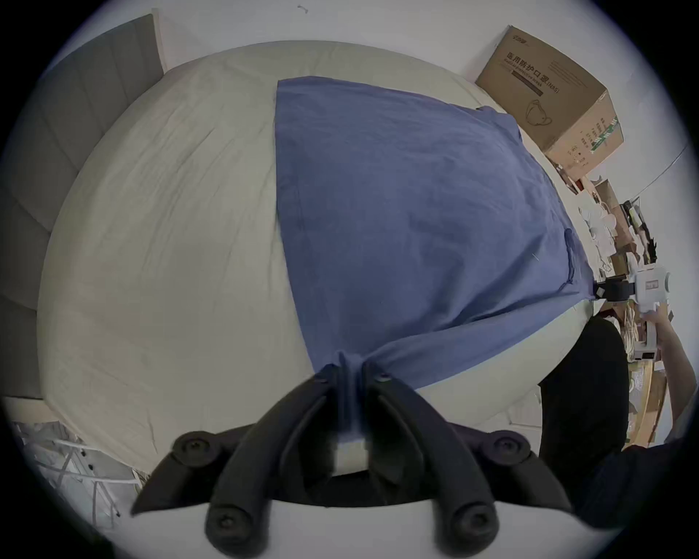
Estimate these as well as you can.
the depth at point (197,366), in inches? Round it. 5 in
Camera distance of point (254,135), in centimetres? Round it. 19 cm
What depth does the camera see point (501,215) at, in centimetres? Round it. 22 cm
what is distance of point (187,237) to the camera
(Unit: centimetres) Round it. 15 cm
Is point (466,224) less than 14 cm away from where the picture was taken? no
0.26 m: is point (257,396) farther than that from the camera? no
